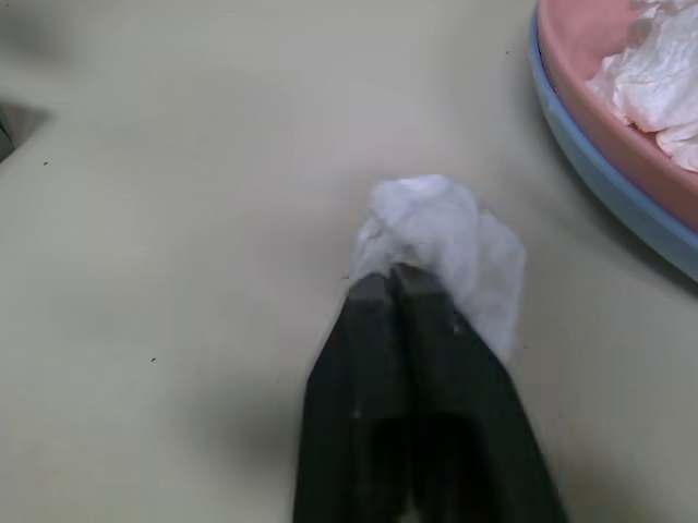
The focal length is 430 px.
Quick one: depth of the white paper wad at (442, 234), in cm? Roughly 9.3 cm.
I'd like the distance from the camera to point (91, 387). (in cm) Close to 10.7 cm.
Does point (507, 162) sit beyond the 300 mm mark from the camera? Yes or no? No.
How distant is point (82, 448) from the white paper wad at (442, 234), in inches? Best guess: 3.7 in.
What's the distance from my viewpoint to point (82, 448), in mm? 98 mm or so.
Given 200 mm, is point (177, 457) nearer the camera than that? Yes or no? Yes.
